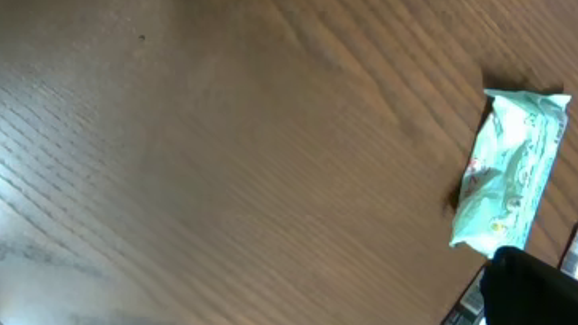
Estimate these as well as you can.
Depth-wise, along the approach, the teal packet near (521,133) lies in front of the fingers by 9 inches.
With the gripper as reference, the teal packet sits to the right.
